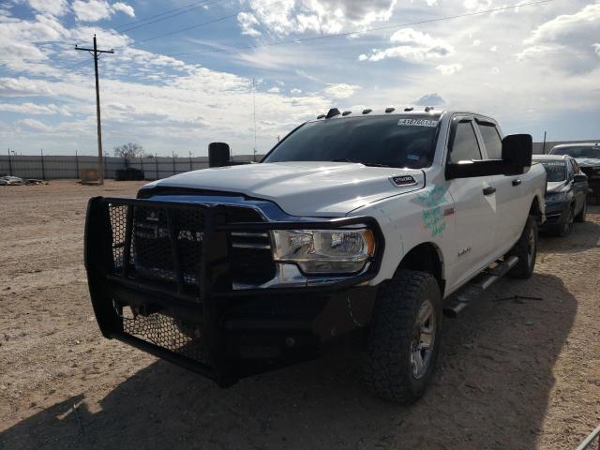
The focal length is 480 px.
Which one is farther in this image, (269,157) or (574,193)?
(574,193)

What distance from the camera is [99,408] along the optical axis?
10.1ft

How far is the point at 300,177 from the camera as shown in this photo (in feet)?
10.1

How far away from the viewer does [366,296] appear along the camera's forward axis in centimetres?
249

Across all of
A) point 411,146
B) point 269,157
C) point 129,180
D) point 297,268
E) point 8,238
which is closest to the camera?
point 297,268

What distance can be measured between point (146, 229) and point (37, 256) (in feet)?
17.4

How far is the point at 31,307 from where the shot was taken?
16.0 feet

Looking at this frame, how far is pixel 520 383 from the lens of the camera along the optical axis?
330cm

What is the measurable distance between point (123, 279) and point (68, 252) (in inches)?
208

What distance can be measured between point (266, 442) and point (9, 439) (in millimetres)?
1470

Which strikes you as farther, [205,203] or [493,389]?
[493,389]

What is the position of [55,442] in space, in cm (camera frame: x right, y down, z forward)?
(-138, 123, 272)

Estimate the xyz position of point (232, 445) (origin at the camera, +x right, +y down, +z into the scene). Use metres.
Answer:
(-0.38, 1.22, 2.66)

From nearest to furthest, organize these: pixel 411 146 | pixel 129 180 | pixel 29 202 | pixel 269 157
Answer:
pixel 411 146 < pixel 269 157 < pixel 29 202 < pixel 129 180

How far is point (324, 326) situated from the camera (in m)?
2.36

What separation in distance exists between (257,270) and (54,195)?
830 inches

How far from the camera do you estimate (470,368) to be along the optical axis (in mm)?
3547

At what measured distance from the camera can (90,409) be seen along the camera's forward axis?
306 cm

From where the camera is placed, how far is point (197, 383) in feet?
11.0

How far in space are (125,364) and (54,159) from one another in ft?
165

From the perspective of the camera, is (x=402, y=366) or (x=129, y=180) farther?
(x=129, y=180)

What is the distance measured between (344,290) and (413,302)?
22.6 inches

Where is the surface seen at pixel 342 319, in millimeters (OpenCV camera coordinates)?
(215, 475, 2426)
